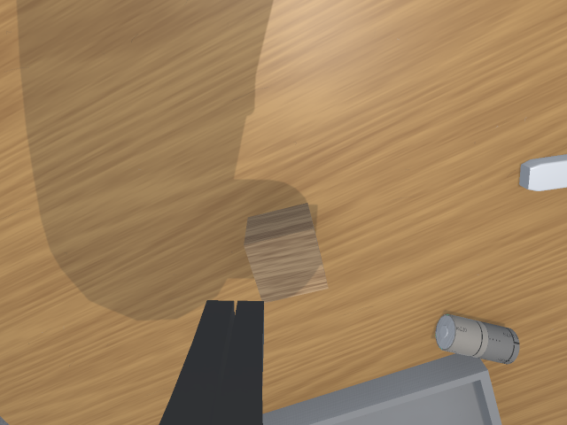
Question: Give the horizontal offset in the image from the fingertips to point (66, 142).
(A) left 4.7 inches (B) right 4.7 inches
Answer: A

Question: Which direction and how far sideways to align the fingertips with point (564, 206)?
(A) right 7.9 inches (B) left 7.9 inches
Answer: A

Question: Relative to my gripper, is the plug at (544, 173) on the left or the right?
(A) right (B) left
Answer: A

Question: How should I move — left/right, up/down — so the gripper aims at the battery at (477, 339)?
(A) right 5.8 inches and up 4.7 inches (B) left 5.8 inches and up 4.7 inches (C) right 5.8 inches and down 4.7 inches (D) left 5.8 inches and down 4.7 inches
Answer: C

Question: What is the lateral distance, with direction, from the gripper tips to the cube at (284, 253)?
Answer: Right 0.5 inches

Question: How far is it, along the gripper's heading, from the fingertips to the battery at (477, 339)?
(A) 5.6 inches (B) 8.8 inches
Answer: A

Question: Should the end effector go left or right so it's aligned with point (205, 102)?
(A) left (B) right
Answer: A

